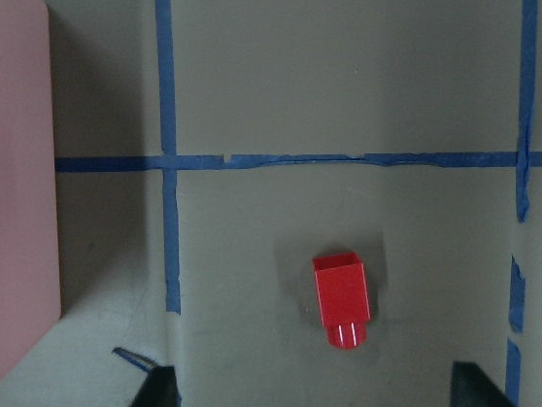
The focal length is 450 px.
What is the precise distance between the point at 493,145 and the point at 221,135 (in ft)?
0.590

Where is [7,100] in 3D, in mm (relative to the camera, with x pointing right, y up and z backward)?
(-140, 55, -243)

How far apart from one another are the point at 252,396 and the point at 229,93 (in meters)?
0.212

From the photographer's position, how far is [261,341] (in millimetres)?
316

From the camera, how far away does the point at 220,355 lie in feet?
1.042

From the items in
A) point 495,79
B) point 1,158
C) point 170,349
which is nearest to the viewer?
point 1,158

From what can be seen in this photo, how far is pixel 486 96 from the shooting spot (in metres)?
0.293

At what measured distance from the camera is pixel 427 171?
300 millimetres

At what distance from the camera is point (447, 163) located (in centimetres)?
29.9

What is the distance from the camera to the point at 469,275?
306 millimetres

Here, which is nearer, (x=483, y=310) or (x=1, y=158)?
(x=1, y=158)

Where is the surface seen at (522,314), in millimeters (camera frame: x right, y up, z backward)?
(174, -77, -308)

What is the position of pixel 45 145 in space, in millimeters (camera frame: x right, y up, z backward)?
(-143, 37, -289)

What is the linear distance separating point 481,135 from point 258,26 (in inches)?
6.36

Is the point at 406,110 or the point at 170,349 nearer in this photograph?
the point at 406,110

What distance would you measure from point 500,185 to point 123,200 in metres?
0.253

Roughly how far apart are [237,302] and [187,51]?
171 millimetres

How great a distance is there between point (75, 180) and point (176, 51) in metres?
0.109

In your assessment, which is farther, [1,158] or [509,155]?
[509,155]

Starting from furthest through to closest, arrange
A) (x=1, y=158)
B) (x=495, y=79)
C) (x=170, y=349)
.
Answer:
(x=170, y=349) → (x=495, y=79) → (x=1, y=158)

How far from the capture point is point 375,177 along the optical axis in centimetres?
30.1

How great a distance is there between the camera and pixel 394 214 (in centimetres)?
30.4

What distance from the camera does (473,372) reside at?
0.133 metres
